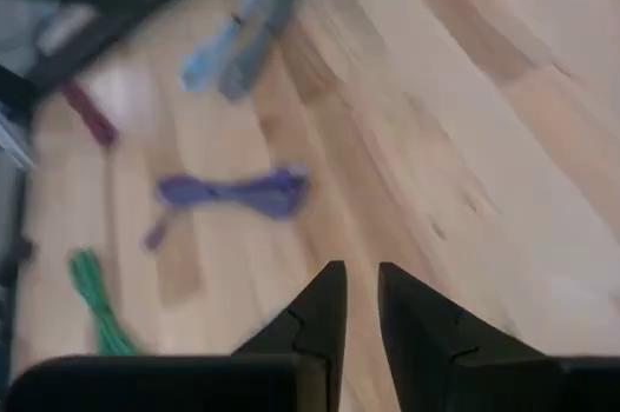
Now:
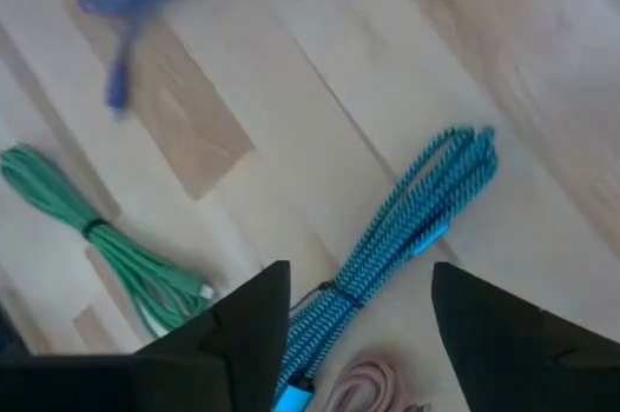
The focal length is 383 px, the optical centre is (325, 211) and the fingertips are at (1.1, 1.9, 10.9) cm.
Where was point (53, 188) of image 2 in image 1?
[92, 280]
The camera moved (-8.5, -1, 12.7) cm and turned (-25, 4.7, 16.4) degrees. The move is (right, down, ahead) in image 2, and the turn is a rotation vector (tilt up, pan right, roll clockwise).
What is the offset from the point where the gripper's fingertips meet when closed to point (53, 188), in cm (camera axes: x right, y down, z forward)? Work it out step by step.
Match in image 1: (92, 280)
Lens distortion: small
Without the rotation = (92, 280) rotated by (25, -4.7, -16.4) degrees = (58, 183)
Disparity in x = 58 - 53 = 5 px, too small to triangulate
Depth by eye ~ 21.0 cm
Right of the camera ~ -15.1 cm
Down from the camera ~ -1.2 cm
From the fingertips = (right, down, depth) - fingertips = (-15.1, -1.2, 21.0) - (1.1, 1.9, 10.9) = (-16.2, -3.1, 10.1) cm
Between the fingers? no
